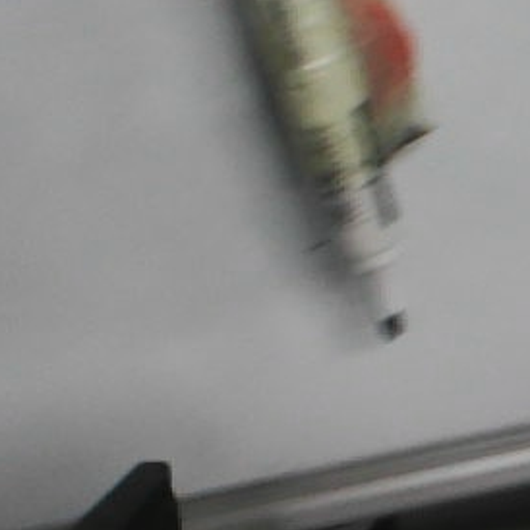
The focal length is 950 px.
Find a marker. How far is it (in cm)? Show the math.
Pixel: (296, 12)
Endpoints: (276, 95), (362, 66)
Size in pixels = sqrt((362 - 276)^2 + (95 - 66)^2) = 91 px
True size: about 1.7 cm
Distance from the camera = focal length * true size / size in pixels = 950 * 1.7 / 91 = 17.7 cm
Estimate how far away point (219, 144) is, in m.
0.208
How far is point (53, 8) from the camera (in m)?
0.189
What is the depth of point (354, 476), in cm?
26.2
